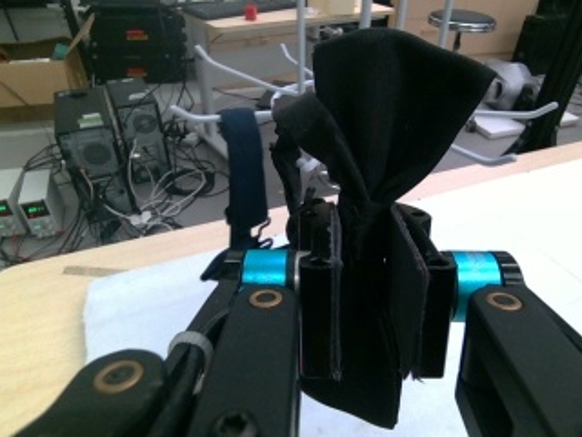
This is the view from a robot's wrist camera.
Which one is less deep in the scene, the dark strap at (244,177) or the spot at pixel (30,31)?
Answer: The closer one is the dark strap at (244,177).
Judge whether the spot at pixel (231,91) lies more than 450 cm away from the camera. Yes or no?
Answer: no
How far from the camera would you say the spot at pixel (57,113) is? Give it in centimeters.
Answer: It's about 139.7 cm away.
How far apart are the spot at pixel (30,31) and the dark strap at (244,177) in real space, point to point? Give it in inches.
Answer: Somewhere around 113.4 in.
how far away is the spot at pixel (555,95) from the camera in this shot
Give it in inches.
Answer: Estimated at 51.8 in.
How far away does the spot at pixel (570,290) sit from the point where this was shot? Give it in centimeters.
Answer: 38.1 cm, roughly.
